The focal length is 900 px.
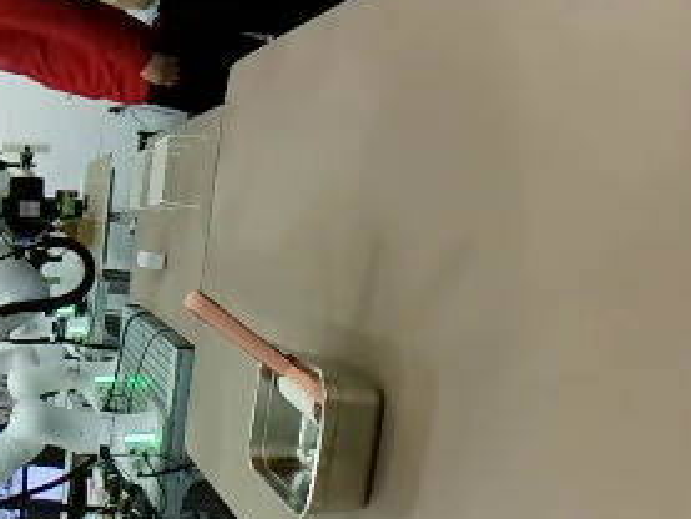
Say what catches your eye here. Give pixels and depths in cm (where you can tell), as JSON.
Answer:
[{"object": "table", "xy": [649, 178], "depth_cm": 47.1}, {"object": "pan", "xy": [315, 440]}]

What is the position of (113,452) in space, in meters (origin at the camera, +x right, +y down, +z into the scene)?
(-0.609, 0.510, 2.285)

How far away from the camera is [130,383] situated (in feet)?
8.898

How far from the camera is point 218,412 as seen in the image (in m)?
1.182

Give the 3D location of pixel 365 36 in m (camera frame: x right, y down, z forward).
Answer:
(0.023, -0.218, 0.866)

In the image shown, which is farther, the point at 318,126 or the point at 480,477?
the point at 318,126

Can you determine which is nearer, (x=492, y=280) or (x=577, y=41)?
(x=577, y=41)

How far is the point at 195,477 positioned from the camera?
7.516 feet

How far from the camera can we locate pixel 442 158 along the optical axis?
2.288ft

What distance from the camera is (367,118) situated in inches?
33.03

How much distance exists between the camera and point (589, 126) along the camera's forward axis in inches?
20.74

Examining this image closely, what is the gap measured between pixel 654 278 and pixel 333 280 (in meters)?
0.447

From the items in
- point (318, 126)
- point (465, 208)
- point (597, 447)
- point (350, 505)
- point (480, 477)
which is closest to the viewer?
point (597, 447)

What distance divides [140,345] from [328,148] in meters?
1.908

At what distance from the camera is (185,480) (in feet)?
7.436

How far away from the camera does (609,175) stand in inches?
19.80

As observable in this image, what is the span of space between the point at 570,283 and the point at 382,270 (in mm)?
265

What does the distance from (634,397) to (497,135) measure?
23.0 cm
